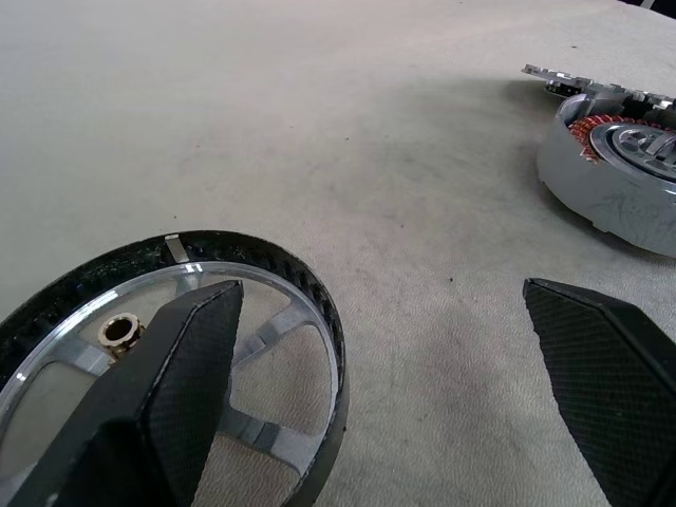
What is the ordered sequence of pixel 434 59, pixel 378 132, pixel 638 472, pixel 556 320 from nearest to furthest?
1. pixel 638 472
2. pixel 556 320
3. pixel 378 132
4. pixel 434 59

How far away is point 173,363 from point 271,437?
3.9 centimetres

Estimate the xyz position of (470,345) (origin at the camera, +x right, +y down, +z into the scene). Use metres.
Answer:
(0.036, 0.024, 0.109)

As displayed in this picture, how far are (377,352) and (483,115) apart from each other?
150mm

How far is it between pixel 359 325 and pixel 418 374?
20 mm

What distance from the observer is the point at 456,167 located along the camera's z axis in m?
0.169

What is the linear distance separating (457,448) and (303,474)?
0.035m

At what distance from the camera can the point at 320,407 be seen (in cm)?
9.5

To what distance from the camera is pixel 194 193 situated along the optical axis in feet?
0.477

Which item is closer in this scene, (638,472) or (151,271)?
(638,472)

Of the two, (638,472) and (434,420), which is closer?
(638,472)

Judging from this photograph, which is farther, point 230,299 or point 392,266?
point 392,266

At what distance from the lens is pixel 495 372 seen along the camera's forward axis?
10.3 cm

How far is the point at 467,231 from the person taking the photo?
0.142m

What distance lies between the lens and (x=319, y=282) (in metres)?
0.108

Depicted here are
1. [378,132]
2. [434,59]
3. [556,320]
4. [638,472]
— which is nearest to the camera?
[638,472]

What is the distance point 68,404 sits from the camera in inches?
3.77

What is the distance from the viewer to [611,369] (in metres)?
0.067

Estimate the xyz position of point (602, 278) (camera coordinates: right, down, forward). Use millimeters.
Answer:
(85, 7, 129)

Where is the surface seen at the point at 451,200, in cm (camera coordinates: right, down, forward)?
(4.3, -2.1, 15.4)

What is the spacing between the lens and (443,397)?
0.098m

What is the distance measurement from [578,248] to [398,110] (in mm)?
107

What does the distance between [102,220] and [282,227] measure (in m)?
0.058
